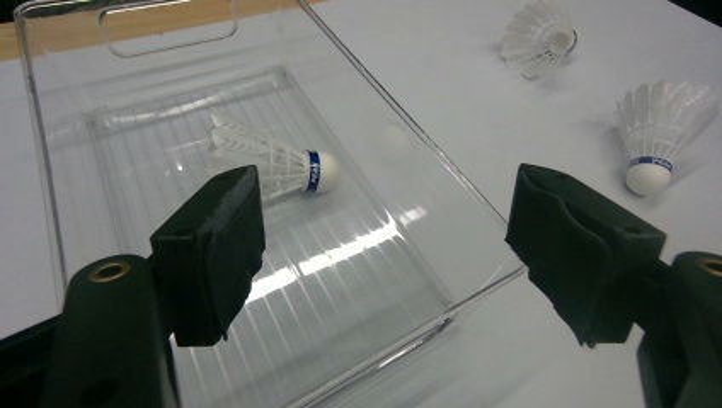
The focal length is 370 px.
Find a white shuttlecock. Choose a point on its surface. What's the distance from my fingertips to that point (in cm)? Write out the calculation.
Where the fingertips would meet: at (377, 188), depth ≈ 10.8 cm
White shuttlecock: at (664, 111), depth ≈ 26.8 cm
Ahead = object depth - fingertip depth = 26.8 - 10.8 = 16.0 cm
Right of the fingertips ≈ 21.7 cm
Down from the fingertips ≈ -6.3 cm
Straight-line distance = √(ahead² + right² + down²) = √(16.0² + 21.7² + (-6.3)²) = 27.7 cm
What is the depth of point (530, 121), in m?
0.316
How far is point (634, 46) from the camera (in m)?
0.416
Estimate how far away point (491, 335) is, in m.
0.202
